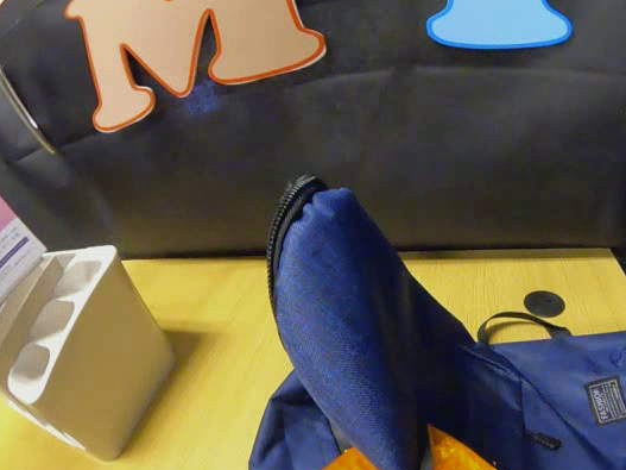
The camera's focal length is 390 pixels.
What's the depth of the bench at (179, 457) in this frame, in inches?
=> 13.2
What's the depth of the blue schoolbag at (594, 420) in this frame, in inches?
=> 8.1
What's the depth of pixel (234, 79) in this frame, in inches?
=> 17.9
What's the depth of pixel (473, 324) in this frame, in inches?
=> 15.9
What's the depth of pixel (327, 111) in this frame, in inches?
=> 17.8
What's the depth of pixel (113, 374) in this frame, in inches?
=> 15.1
